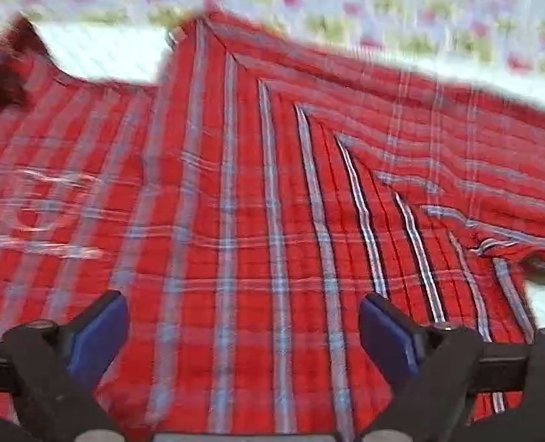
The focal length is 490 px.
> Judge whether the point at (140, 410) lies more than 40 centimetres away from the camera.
Nope.
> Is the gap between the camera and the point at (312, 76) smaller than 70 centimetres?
Yep.
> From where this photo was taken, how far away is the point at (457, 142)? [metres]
0.338 metres.
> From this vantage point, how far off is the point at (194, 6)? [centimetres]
50.6 centimetres.
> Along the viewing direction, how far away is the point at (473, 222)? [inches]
11.1 inches.
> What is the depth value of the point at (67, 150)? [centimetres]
29.6 centimetres.
